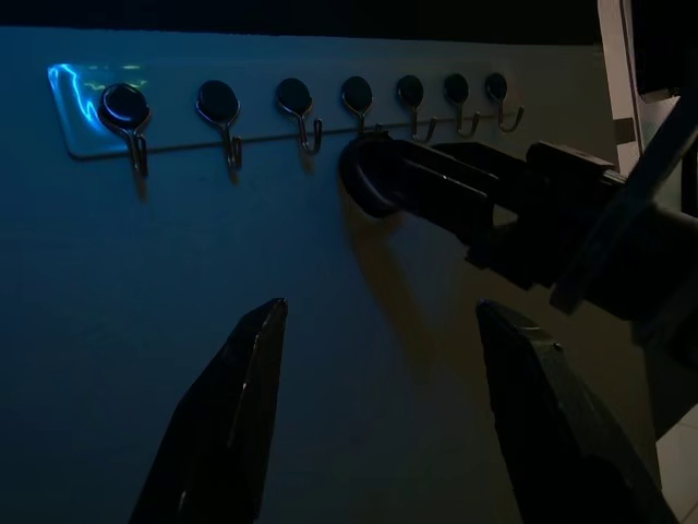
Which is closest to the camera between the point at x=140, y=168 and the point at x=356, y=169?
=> the point at x=140, y=168
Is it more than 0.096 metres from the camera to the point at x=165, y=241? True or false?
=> true
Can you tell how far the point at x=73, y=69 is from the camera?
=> 0.173 metres
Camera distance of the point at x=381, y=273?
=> 0.257 metres
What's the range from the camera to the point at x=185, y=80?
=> 0.200 metres
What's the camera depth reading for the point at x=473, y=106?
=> 0.316 metres
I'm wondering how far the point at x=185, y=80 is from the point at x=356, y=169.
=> 0.093 metres
